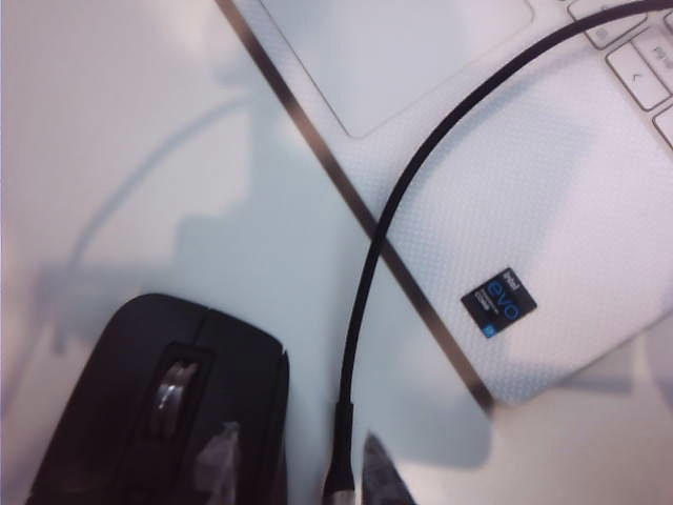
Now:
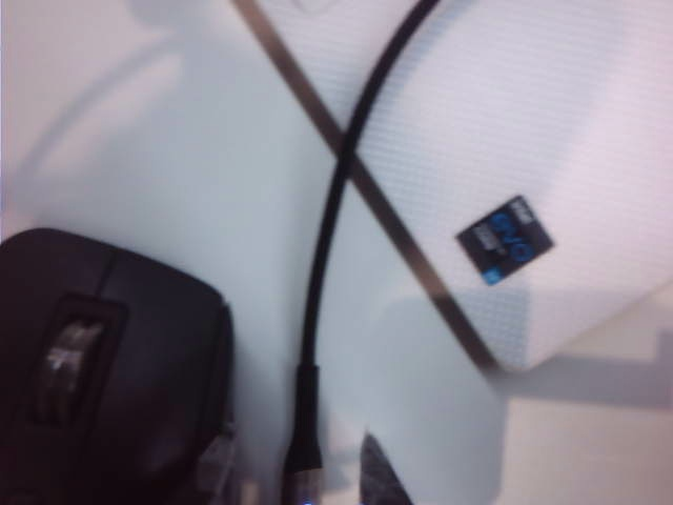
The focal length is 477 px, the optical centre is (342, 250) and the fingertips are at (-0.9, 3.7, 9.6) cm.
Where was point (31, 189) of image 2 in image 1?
[147, 268]
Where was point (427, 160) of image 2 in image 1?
[439, 241]
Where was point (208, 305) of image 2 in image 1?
[272, 353]
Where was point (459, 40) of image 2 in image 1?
[463, 155]
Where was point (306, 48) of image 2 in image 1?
[351, 162]
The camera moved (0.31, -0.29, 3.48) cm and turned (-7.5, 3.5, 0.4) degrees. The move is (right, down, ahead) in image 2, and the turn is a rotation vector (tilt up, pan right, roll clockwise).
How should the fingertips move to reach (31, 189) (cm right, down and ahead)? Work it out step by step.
In image 1: (147, 268)
Lens distortion: small
Without the rotation = (147, 268) rotated by (7.5, -3.5, -0.4) degrees = (111, 207)
Parallax in x = 111 - 31 = 80 px
Pixels from centre = 111 - 342 = -231 px
Depth = (focal length * move right - pixels from centre * move ahead) / parallax = (477 * 0.31 - (-231) * 3.48) / 80 = (147.87 - (-803.88)) / 80 = 951.75 / 80 = 11.9 cm
Right of the camera = (x - centre x) * depth / focal length = (31 - 342) * 11.9 / 477 = -7.8 cm
Down from the camera = (y - centre y) * depth / focal length = (189 - 250) * 11.9 / 477 = -1.5 cm
Offset = (right, down, depth) - fingertips = (-7.8, -1.5, 11.9) - (-0.9, 3.7, 9.6) = (-6.9, -5.2, 2.3) cm
Between the fingers? no
